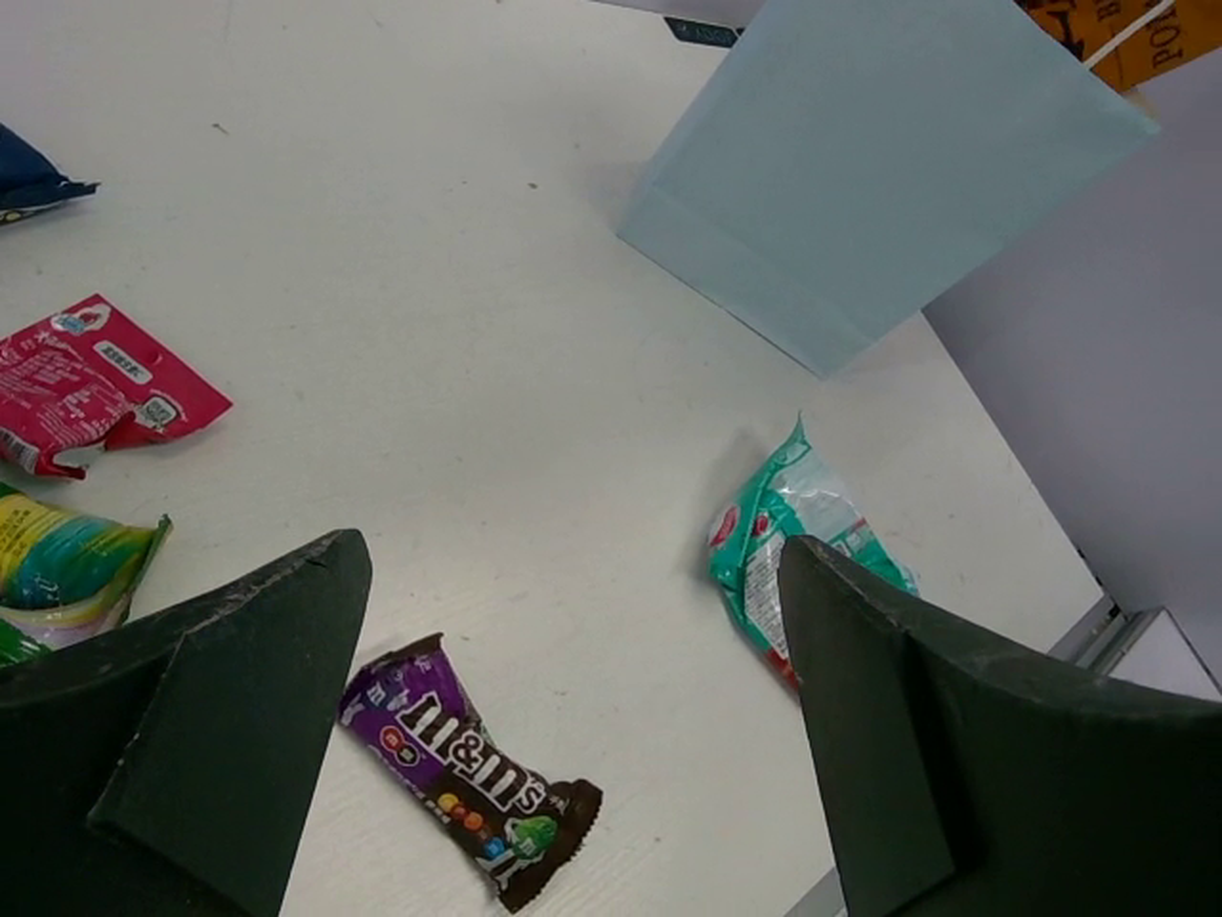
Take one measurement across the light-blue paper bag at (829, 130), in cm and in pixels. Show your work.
True size ≈ 21.3 cm
Edge pixels: (735, 49), (983, 262)
Size in the image = √((983 − 735)² + (262 − 49)²) = 327 px
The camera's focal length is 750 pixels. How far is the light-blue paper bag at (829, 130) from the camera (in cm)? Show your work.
Distance = focal length × true size / size in the image = 750 × 21.3 / 327 = 48.9 cm
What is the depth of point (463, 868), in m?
0.33
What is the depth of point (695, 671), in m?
0.43
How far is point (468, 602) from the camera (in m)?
0.38
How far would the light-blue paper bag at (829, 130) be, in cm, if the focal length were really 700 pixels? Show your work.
Distance = focal length × true size / size in the image = 700 × 21.3 / 327 = 45.6 cm
